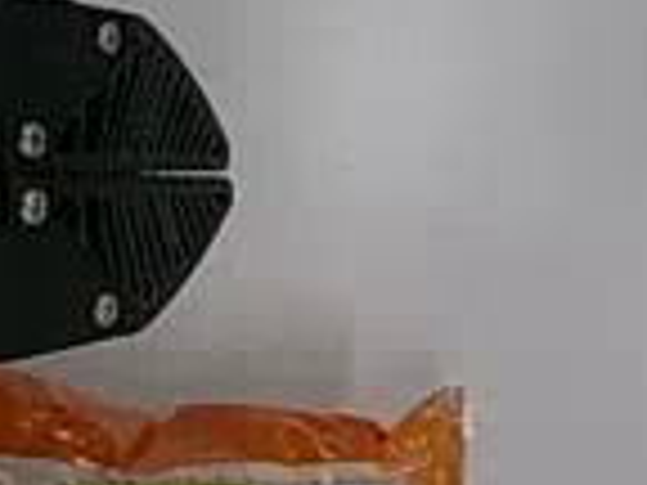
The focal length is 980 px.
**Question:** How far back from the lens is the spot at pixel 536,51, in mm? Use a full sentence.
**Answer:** Looking through the camera, the spot at pixel 536,51 is about 434 millimeters away.

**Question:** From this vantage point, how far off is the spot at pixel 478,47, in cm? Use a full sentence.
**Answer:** From where the picture was taken, the spot at pixel 478,47 is about 41.0 centimeters away.

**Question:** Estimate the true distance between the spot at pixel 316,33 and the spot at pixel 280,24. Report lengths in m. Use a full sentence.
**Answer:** The 3D distance between the spot at pixel 316,33 and the spot at pixel 280,24 comes to 0.015 meters.

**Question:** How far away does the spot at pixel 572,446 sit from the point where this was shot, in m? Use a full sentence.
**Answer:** From the viewpoint of this photo, the spot at pixel 572,446 is 0.417 meters away.

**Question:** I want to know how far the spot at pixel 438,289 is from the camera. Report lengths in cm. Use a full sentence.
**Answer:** The range from the camera to the spot at pixel 438,289 is 37.9 centimeters.

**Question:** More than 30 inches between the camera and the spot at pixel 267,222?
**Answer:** no

